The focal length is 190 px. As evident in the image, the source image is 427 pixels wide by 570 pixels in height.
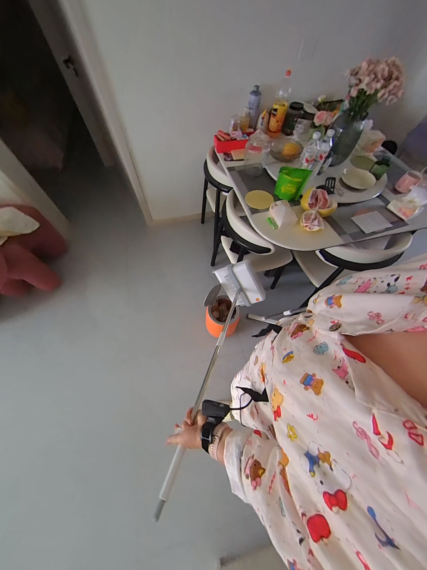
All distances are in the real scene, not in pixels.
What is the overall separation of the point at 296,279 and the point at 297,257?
48.1 cm

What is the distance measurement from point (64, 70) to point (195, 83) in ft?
4.901

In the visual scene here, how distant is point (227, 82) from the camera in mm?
1103

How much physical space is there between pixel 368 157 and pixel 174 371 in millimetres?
1946

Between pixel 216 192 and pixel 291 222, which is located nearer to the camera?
pixel 291 222

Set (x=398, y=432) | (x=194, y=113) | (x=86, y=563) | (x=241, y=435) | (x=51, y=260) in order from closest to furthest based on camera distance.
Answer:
(x=398, y=432)
(x=241, y=435)
(x=86, y=563)
(x=194, y=113)
(x=51, y=260)

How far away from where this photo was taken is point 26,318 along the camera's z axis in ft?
5.538

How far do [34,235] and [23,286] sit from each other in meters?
0.414

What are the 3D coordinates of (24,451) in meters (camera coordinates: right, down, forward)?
(-1.297, 1.140, 1.303)

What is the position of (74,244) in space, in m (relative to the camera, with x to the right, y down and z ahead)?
(-1.498, -0.439, 2.041)

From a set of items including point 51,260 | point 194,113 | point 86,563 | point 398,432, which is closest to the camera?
point 398,432

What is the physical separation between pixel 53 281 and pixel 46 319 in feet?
1.323

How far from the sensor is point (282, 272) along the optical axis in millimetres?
1738

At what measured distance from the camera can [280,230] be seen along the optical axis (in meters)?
0.945

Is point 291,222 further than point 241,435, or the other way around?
point 291,222

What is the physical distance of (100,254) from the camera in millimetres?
2299

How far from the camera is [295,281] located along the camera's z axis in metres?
1.682

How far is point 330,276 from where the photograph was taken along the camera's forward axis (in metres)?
1.092

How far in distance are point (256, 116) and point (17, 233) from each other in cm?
192.8

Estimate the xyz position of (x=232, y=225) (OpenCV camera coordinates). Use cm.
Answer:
(11.0, -33.6, 107.9)

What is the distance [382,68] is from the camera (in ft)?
2.816

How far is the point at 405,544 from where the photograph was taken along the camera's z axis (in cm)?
13.5

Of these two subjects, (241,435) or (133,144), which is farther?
(133,144)
